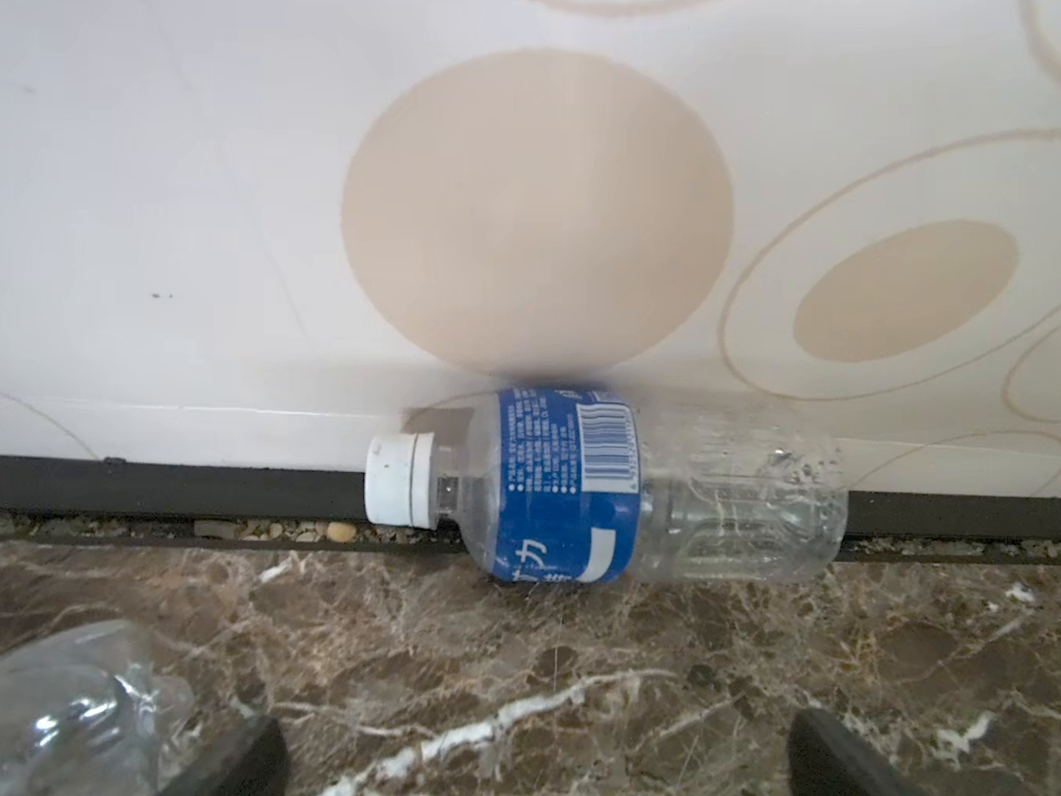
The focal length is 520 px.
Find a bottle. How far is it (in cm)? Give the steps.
Pixel: (581, 484)
Endpoints: (365, 479), (846, 494)
Apparent span = sqrt((846 - 365)^2 + (494 - 479)^2) = 481 px
Real span ≈ 16.3 cm
Distance from the camera = focal length * real span / apparent span = 520 * 16.3 / 481 = 17.6 cm
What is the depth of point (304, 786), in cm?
16.7
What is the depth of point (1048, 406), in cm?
20.7
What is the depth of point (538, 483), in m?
0.16
